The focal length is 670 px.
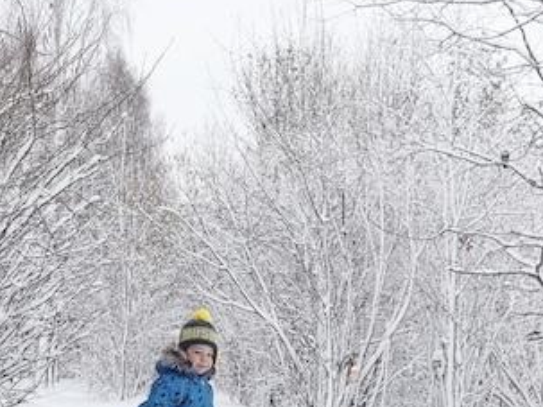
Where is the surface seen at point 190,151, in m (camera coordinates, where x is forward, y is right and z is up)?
(14.16, -1.69, 1.07)

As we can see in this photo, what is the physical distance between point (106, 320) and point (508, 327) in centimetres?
1004

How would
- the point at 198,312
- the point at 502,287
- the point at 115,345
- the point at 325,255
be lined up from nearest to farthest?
the point at 198,312 → the point at 325,255 → the point at 502,287 → the point at 115,345

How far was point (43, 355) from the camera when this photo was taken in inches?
199

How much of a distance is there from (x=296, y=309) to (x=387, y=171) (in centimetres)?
278

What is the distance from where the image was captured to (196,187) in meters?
13.0

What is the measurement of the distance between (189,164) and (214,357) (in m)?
9.83

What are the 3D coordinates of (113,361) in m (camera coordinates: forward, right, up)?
(17.84, -4.28, -4.28)

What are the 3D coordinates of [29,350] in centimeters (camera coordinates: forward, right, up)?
(536, -198, -120)

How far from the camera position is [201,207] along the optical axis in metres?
12.2

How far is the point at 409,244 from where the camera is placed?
11265 millimetres

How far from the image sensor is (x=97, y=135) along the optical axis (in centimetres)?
528

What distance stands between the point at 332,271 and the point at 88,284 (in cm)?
532

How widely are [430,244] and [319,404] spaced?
3.52 m

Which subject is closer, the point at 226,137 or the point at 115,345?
the point at 226,137

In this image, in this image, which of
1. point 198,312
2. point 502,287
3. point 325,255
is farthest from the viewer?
point 502,287

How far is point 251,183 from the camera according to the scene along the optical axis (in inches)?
462

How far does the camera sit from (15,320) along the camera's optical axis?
4.86 m

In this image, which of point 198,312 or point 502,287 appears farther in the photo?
point 502,287

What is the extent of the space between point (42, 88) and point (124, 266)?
47.7 ft

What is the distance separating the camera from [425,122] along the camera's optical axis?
1098 cm

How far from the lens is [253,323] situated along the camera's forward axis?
14.5 metres

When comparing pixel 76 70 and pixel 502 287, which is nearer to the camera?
pixel 76 70
